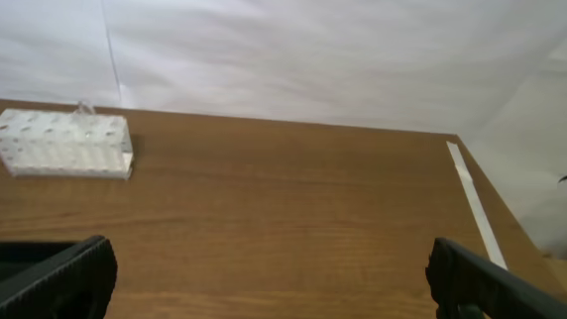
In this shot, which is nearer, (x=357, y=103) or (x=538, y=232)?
(x=357, y=103)

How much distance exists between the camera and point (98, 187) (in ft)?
1.667

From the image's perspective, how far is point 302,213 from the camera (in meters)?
0.548

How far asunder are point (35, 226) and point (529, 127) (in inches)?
40.20

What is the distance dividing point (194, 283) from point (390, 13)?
535 millimetres

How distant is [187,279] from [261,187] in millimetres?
200

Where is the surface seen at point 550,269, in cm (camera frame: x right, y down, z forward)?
(45.0, 18.6, 56.5)

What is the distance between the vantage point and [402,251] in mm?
534

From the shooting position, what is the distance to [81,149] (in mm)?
479

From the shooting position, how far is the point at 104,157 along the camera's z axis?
0.497m

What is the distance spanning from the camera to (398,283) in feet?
1.609

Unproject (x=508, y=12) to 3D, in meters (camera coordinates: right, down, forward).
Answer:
(0.397, -0.261, 0.585)

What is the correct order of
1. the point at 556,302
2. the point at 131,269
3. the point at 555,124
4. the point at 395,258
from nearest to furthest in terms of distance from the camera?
the point at 556,302
the point at 131,269
the point at 395,258
the point at 555,124

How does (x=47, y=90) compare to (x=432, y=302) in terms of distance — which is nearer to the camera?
(x=432, y=302)

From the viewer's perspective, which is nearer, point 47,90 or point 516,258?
point 516,258

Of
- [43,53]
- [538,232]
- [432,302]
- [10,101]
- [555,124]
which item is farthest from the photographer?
[538,232]

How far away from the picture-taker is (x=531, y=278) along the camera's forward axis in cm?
54.4

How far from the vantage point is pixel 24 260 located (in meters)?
0.401

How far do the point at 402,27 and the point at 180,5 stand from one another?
38.9 centimetres

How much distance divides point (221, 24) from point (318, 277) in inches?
17.49

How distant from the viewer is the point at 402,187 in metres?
0.639

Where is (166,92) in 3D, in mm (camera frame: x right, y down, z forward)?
(-236, -134, 641)
